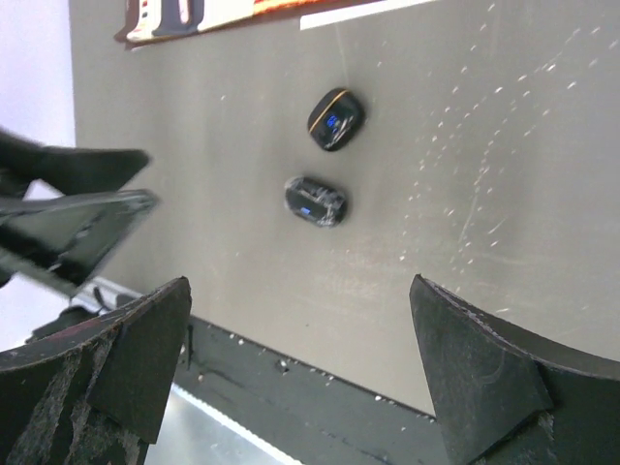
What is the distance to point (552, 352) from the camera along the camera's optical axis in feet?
0.260

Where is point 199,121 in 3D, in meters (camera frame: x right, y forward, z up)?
(-0.139, 0.473, 0.143)

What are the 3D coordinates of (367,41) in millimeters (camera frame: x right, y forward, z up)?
(50, 328, 169)

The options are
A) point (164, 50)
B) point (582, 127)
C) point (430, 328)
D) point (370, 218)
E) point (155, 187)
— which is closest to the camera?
point (430, 328)

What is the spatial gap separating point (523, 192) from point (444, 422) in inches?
8.31

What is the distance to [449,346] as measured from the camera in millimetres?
109

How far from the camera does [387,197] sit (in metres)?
0.333

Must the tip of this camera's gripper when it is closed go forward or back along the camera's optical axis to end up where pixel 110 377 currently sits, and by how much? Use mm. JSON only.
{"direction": "back", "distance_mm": 61}

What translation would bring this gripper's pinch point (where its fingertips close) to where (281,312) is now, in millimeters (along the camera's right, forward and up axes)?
(-28, 274, -65)

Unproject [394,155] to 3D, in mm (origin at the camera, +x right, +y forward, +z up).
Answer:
(73, 324, 69)

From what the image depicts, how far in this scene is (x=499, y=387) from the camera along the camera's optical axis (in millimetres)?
82

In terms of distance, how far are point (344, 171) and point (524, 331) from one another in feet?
0.905

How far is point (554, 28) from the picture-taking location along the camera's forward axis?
248 mm

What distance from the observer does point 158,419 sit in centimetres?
11.7

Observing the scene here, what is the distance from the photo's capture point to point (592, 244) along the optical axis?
24.8 centimetres

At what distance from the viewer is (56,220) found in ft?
0.773

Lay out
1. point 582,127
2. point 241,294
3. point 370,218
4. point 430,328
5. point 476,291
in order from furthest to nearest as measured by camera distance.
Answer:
point 241,294, point 370,218, point 476,291, point 582,127, point 430,328

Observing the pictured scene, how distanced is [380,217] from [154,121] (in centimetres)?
37.0

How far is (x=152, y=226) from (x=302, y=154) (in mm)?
295

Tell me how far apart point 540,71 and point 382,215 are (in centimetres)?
15.5

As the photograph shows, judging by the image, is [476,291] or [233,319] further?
[233,319]

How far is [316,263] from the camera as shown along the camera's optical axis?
38.7cm

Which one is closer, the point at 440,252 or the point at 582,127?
the point at 582,127

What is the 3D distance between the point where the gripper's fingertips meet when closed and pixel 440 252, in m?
0.195

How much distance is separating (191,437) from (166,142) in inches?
16.65

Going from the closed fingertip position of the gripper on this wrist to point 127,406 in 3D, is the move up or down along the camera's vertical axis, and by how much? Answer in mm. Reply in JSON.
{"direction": "down", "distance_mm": 24}

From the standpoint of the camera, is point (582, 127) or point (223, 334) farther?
point (223, 334)
